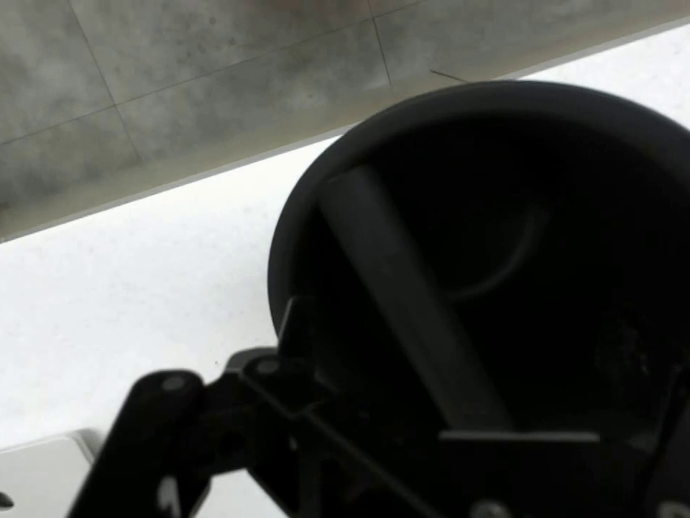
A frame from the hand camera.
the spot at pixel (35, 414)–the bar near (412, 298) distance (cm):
36
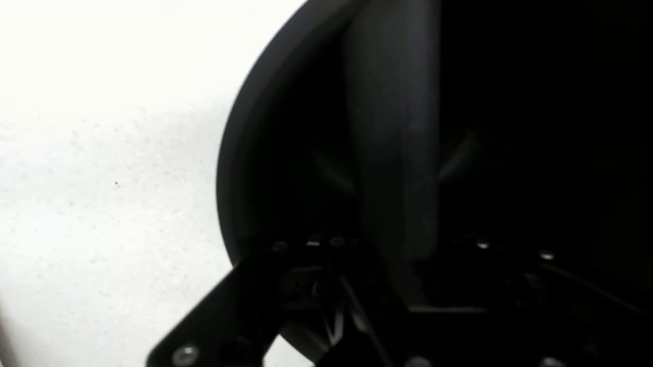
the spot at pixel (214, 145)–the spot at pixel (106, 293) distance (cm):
17
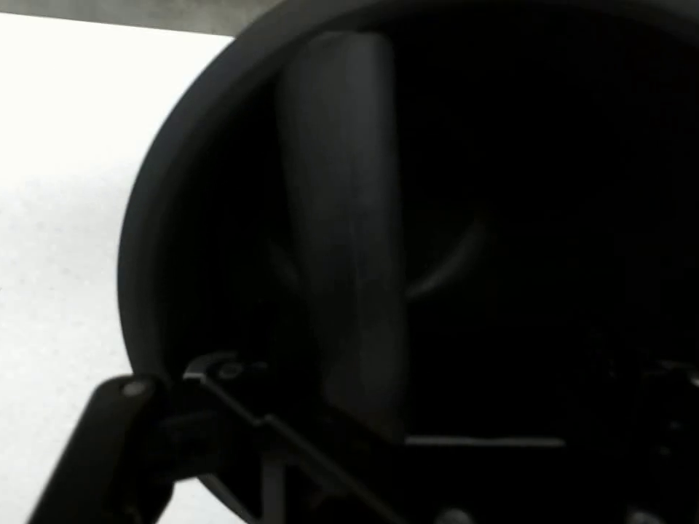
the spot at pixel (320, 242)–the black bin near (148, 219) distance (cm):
4
